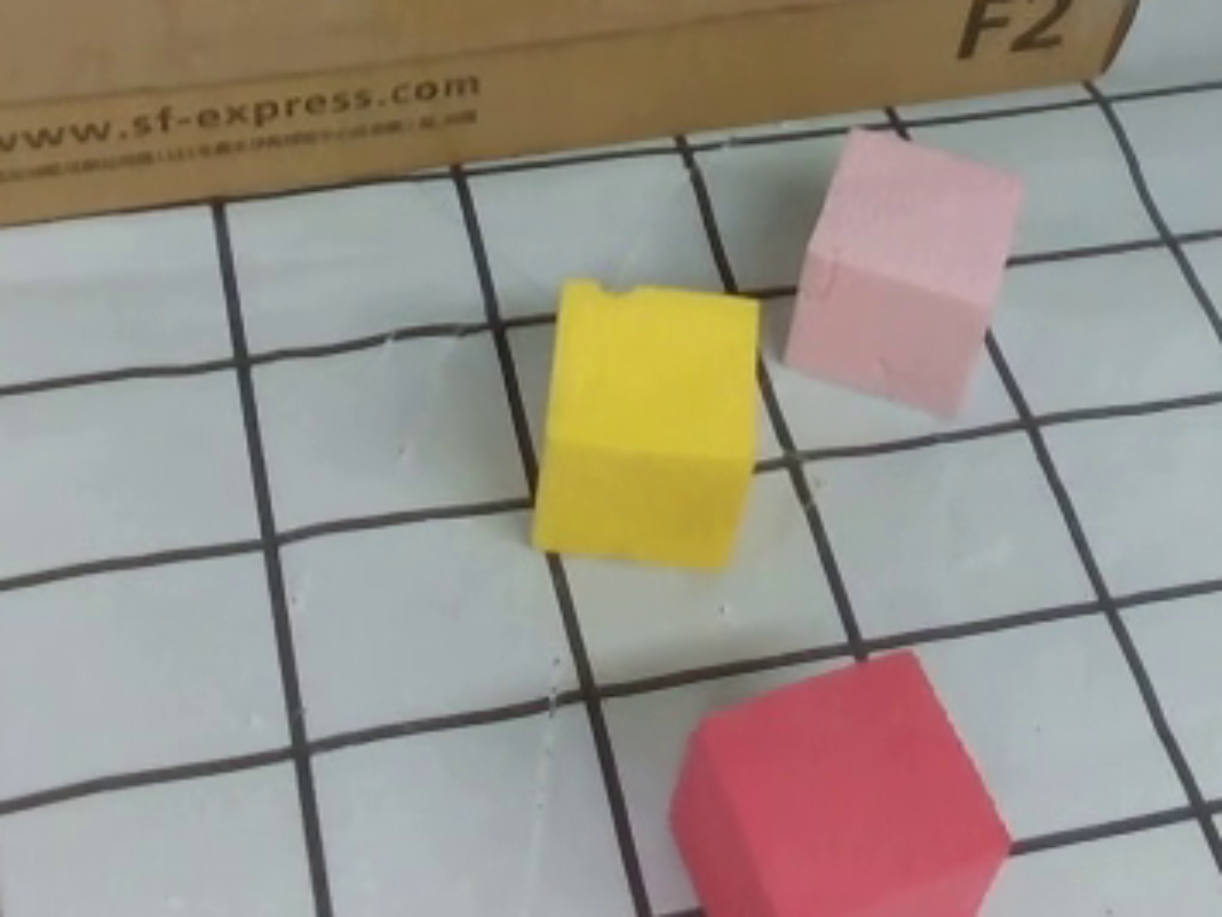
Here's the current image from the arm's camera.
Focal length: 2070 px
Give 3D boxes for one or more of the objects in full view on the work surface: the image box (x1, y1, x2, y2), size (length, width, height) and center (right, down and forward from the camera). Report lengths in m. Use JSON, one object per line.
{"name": "yellow cube", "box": [532, 282, 759, 570], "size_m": [0.037, 0.036, 0.037], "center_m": [0.006, -0.004, 0.387]}
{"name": "pink cube", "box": [786, 131, 1023, 416], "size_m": [0.037, 0.037, 0.037], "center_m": [0.059, -0.035, 0.415]}

